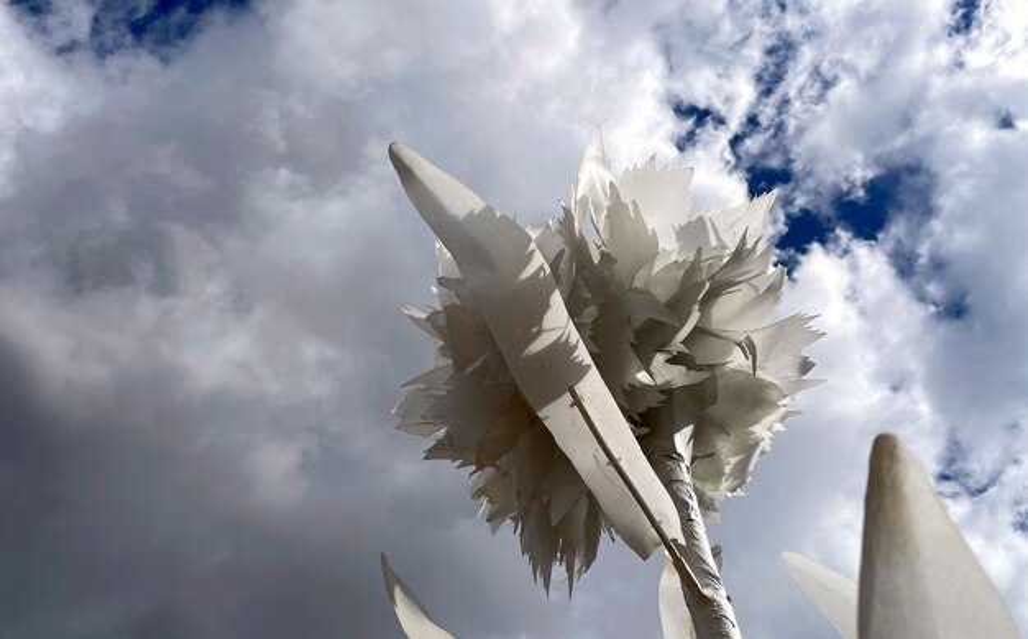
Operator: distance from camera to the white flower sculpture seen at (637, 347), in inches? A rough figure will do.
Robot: The white flower sculpture seen at (637, 347) lies at roughly 135 in from the camera.
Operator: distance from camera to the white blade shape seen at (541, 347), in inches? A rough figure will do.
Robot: The white blade shape seen at (541, 347) lies at roughly 121 in from the camera.
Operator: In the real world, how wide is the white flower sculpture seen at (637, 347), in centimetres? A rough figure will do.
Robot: The width of the white flower sculpture seen at (637, 347) is 120 cm.
